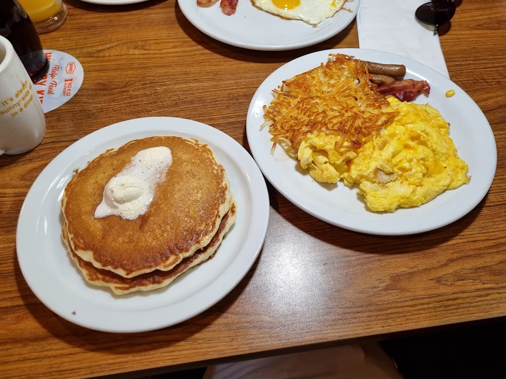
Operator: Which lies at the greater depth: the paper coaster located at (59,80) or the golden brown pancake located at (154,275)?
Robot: The paper coaster
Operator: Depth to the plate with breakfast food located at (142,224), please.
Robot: 50.5cm
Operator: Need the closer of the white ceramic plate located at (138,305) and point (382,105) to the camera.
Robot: The white ceramic plate located at (138,305)
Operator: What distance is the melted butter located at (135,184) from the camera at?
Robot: 51.1cm
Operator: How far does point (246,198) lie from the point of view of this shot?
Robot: 55.8cm
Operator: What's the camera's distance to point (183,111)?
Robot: 67.3cm
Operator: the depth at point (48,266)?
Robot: 50.6cm
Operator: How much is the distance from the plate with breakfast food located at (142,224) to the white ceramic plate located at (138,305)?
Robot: 7.7cm
